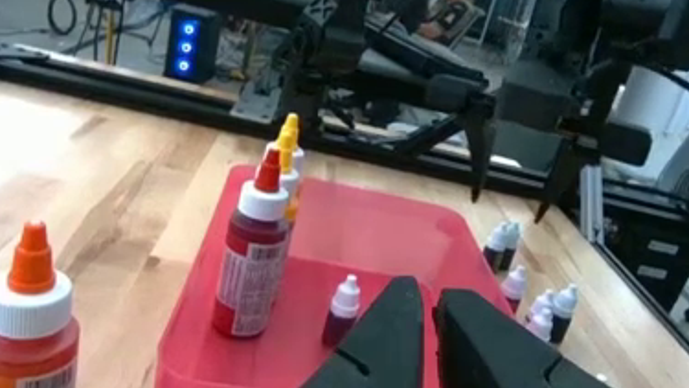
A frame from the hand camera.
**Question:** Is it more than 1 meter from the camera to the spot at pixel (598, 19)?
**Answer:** No.

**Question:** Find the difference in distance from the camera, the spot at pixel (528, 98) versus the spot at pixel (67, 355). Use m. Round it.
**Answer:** 0.22 meters.

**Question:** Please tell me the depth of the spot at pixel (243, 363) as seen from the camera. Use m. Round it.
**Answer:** 0.37 meters.

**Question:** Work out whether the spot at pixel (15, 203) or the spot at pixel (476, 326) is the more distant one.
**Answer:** The spot at pixel (15, 203).

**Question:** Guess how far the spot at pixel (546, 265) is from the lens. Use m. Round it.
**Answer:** 0.63 meters.

